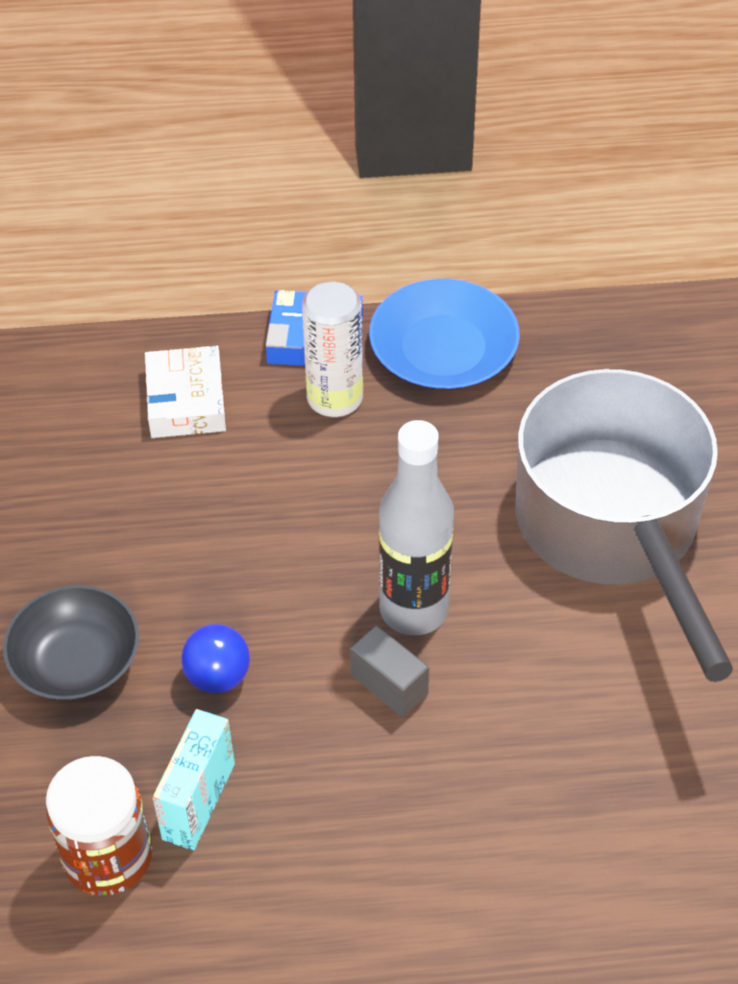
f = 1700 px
Out of the plate seen at <444, 332> and point <175, 837>, closest to the camera is point <175, 837>.
The direct distance between the plate seen at <444, 332> and the jar seen at <99, 825> works out to 2.1 ft.
The straight-line distance between the ball seen at <215, 658> and the bottle seen at <415, 537> is 0.6 ft.
Judging by eye, the bottle seen at <415, 537> is 4.4 ft from the camera.
The actual distance between point <175, 837> and point <494, 207> is close to 5.7 ft.
Seen from the camera, point <15, 239> lies at a depth of 9.2 ft.
